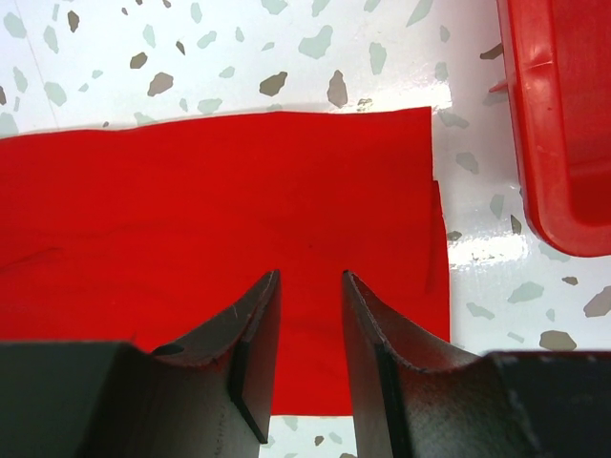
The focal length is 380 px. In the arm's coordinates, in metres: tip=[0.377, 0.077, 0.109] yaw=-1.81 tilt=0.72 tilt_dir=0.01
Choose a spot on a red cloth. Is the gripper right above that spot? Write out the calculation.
Red cloth: pixel (136, 231)
Spot straight below the gripper: (341, 238)
Error right in the picture ≈ -0.145 m
Error up in the picture ≈ 0.000 m
Picture right, in the arm's axes = (cos(yaw), sin(yaw)) = (cos(-1.81), sin(-1.81)) = (-0.237, -0.972)
Picture up, in the arm's axes = (-sin(yaw), cos(yaw)) = (0.972, -0.237)
Move = error right · picture right + error up · picture up = -0.145 · (-0.237, -0.972) + 0.000 · (0.972, -0.237) = (0.034, 0.141) m
Target = tip + move = (0.377, 0.077) + (0.034, 0.141) = (0.411, 0.218) m
Distance to move = √(0.034² + 0.141²) = 0.145 m
Lined up (within 0.02 m)? 0.145 ≥ 0.02, so no
